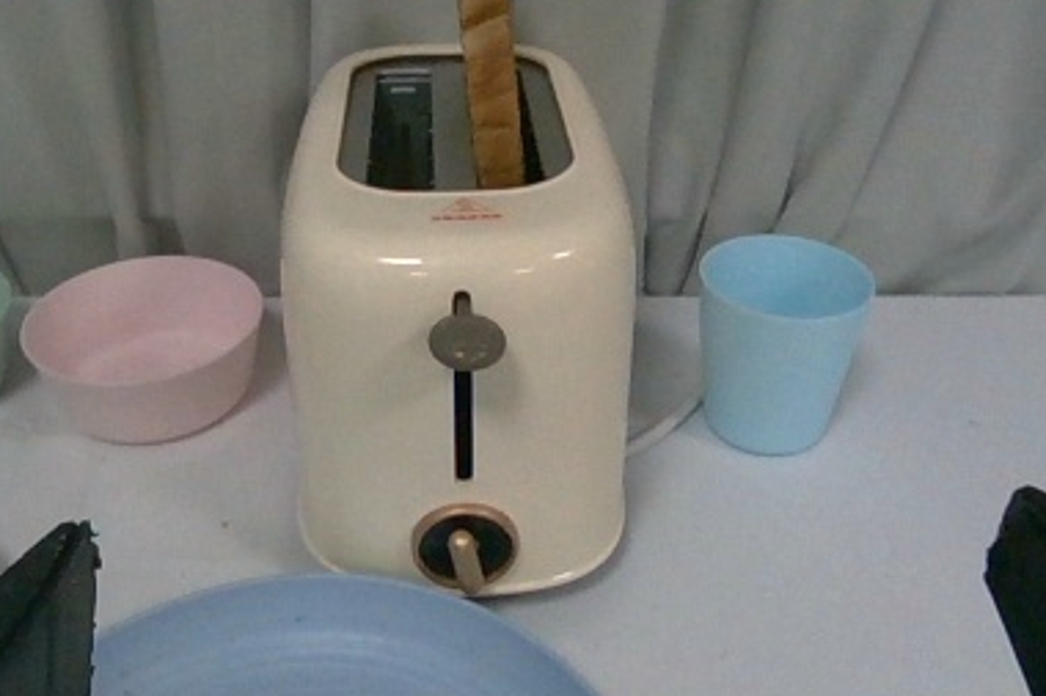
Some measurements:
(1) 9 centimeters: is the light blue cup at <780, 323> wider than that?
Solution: no
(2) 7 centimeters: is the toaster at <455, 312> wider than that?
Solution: yes
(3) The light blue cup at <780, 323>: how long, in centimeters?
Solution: 9.9
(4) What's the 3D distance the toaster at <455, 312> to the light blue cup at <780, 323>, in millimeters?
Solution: 176
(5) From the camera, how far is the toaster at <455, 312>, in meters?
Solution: 0.354
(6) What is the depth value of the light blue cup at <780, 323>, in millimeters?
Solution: 460
